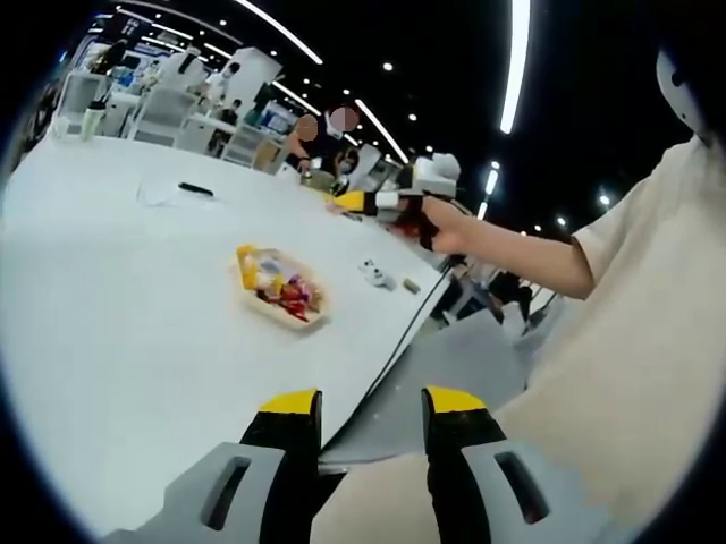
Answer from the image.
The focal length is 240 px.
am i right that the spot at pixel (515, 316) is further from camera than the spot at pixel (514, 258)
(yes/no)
yes

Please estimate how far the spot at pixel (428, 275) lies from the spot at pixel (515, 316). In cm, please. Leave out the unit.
172.8

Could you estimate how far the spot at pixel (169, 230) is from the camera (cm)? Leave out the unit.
35.1

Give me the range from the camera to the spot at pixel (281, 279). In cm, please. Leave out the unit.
44.4

